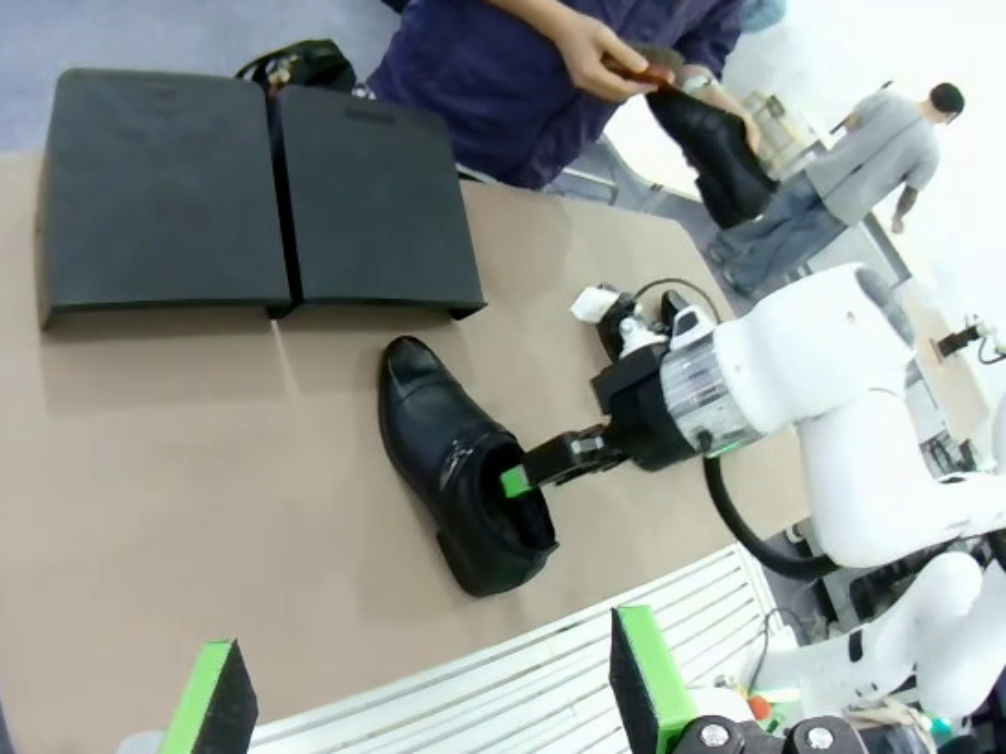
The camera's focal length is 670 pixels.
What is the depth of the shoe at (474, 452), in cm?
60.5
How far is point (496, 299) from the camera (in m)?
0.815
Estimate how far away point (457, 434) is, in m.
0.596
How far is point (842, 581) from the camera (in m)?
2.323
